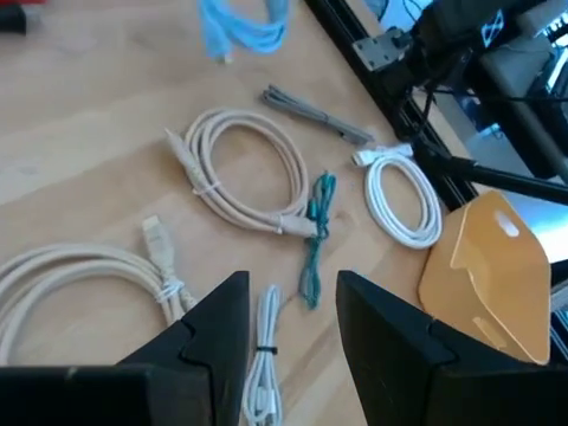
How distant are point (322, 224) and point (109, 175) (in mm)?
212

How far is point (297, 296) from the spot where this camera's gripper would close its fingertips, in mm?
264

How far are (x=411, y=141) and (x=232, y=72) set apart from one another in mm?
301

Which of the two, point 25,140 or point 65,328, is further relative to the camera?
point 25,140

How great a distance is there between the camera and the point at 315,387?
13.46 inches

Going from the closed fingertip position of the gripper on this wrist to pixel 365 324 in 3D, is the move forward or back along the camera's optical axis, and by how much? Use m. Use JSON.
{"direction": "back", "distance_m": 0.025}

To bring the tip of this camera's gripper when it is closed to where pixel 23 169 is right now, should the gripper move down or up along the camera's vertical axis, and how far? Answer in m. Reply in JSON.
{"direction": "up", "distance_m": 0.052}

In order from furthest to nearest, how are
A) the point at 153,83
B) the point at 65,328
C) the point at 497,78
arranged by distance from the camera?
the point at 497,78
the point at 153,83
the point at 65,328

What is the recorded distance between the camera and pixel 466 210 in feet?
1.71

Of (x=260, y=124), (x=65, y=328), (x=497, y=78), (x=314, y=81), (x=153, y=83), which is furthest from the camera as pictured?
(x=497, y=78)

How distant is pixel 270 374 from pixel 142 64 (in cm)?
30.5

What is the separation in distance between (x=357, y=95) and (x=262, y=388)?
0.43m

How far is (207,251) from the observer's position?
0.33 meters

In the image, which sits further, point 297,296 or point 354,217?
point 354,217

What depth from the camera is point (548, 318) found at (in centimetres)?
47.3

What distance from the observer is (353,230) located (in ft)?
1.48

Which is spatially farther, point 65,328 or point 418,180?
point 418,180

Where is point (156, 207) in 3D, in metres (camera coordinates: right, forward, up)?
(-0.107, 0.314, 0.004)

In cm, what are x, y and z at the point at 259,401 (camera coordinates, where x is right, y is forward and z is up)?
(-1.9, 29.5, -14.7)

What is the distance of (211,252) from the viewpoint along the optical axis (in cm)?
32.9

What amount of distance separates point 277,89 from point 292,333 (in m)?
0.27

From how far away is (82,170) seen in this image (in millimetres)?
287

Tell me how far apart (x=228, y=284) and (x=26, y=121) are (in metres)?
0.27

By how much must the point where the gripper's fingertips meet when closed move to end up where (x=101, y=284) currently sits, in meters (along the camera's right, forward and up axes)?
(-0.134, 0.156, -0.031)

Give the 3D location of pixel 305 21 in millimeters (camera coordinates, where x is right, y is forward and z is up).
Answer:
(31, 568, 281)

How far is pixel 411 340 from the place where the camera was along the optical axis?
6.8 cm

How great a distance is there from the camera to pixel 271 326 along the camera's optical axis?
0.32 meters
